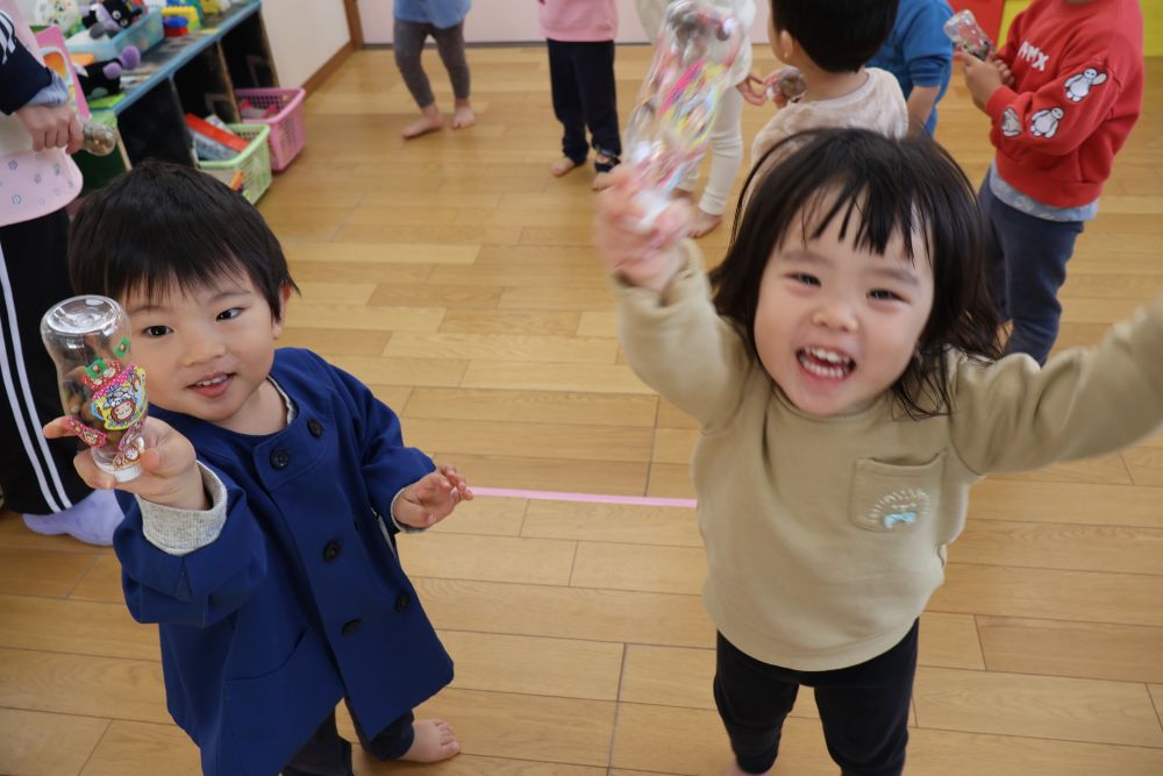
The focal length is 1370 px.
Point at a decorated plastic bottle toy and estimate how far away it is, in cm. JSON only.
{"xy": [99, 379], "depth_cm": 109.3}
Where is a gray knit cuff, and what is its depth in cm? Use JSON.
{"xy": [185, 521], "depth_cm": 118.2}
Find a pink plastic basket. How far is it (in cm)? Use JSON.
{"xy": [279, 121], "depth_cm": 291.4}
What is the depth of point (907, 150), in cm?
118.6
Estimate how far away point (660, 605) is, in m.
1.798
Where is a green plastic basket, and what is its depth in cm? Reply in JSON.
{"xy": [249, 161], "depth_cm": 275.8}
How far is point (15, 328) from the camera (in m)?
1.754
